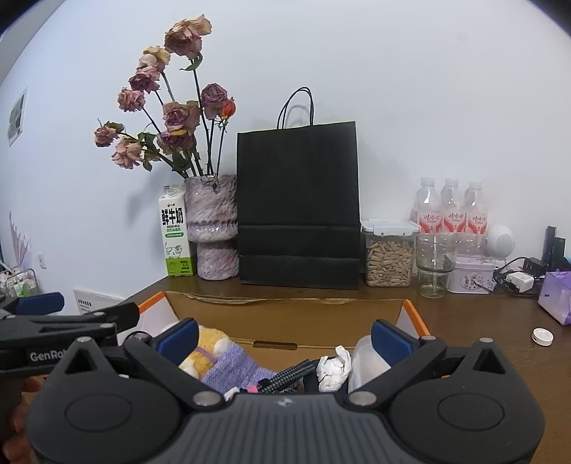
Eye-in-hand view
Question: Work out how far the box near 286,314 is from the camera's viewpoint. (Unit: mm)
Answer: ~321 mm

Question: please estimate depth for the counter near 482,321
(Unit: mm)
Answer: ~332 mm

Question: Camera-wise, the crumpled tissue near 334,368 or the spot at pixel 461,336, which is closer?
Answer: the crumpled tissue near 334,368

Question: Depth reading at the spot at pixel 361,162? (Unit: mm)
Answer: ~553 mm

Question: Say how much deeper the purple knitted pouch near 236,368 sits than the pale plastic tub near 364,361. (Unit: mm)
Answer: ~53 mm

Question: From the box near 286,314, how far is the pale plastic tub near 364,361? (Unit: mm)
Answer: ~148 mm

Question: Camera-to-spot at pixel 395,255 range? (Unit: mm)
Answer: ~484 mm

